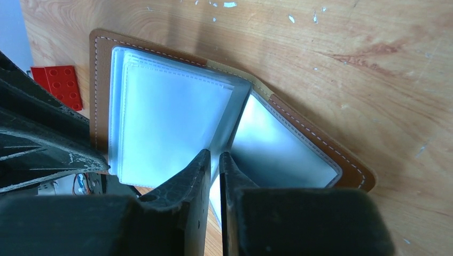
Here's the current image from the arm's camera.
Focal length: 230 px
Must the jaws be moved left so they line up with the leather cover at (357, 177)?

no

